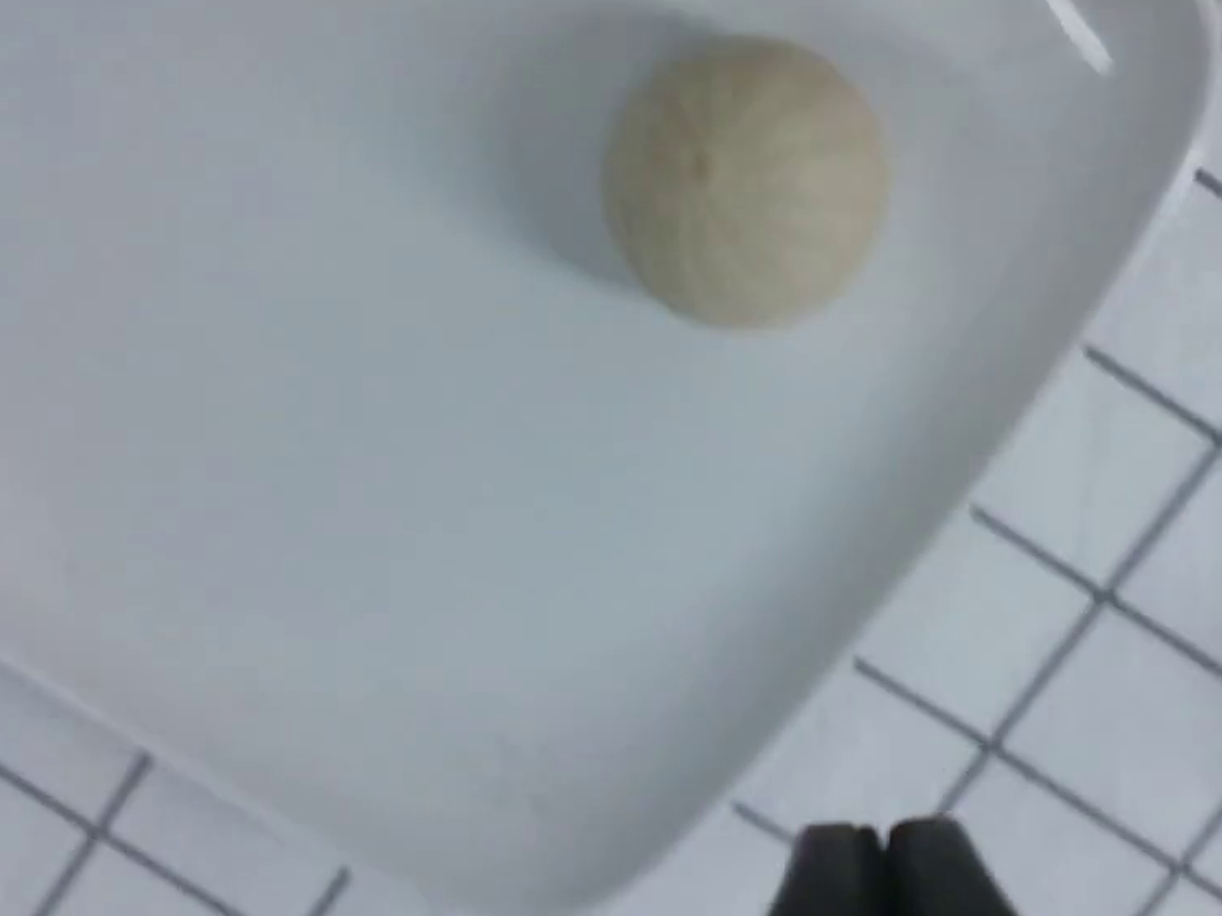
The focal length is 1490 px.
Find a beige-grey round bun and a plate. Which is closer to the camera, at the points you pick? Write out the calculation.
Beige-grey round bun: pixel (744, 181), depth ≈ 25.1 cm
Plate: pixel (217, 387), depth ≈ 30.1 cm
Compare the depths: 25.1 < 30.1
Closer to the camera: beige-grey round bun
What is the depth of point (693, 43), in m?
0.29
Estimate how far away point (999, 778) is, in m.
0.31
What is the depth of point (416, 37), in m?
0.29
